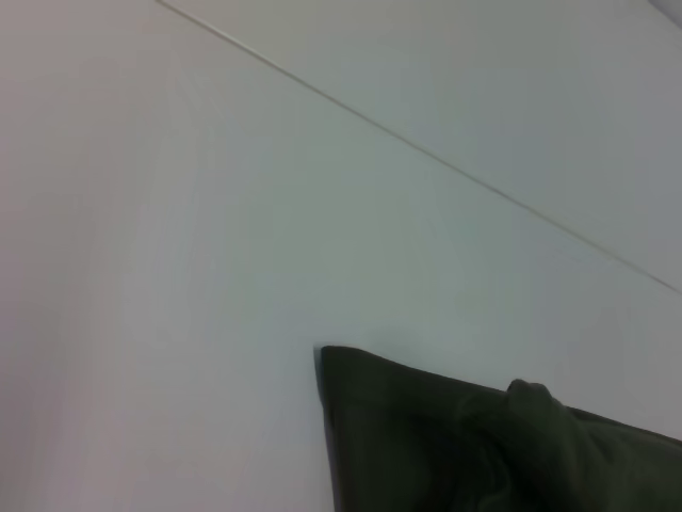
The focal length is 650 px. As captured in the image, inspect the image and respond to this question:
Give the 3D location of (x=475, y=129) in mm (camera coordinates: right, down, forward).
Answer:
(88, -81, 403)

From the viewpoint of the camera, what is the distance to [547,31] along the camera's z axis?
583 millimetres

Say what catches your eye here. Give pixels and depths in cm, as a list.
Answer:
- shirt (478, 448): 24.5 cm

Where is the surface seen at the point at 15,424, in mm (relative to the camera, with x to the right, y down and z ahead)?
(-80, 41, 166)

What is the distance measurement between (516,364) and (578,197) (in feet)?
0.592

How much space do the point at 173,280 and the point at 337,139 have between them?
129 mm

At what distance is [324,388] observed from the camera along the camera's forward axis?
0.744 ft

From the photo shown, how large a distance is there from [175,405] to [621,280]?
1.017ft

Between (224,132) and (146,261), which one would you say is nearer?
(146,261)

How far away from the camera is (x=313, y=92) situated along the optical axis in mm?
323

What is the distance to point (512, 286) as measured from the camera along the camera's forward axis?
1.081ft

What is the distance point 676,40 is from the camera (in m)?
0.872

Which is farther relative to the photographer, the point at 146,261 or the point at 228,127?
the point at 228,127

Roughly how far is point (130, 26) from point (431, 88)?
19.0cm

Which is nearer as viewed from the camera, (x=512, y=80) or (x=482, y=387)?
(x=482, y=387)

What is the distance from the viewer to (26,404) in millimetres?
170

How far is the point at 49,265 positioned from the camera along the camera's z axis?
19.4 cm

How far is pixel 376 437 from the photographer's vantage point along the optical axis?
8.97 inches
